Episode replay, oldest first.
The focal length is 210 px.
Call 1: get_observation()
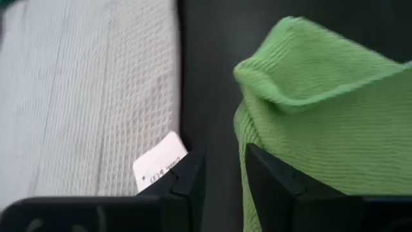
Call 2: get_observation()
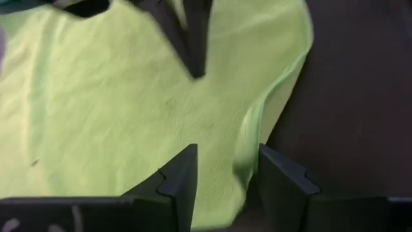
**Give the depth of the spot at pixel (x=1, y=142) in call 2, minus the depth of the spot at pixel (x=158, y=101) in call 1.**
8.2 cm

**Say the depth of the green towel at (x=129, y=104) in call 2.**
20.7 cm

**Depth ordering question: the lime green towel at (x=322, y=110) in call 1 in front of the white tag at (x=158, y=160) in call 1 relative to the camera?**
yes

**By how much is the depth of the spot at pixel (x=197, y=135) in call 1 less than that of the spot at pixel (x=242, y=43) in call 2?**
3.5 cm

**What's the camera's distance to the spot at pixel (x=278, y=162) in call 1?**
8.2 cm

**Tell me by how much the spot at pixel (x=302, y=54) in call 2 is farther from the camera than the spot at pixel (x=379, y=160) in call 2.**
3.1 cm

